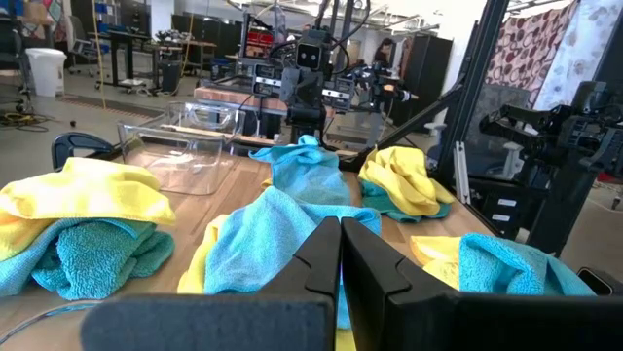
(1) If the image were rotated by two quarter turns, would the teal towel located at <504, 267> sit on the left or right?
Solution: Left.
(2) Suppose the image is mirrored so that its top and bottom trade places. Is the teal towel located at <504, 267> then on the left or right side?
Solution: Right.
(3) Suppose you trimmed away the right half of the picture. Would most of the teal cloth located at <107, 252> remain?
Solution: Yes.
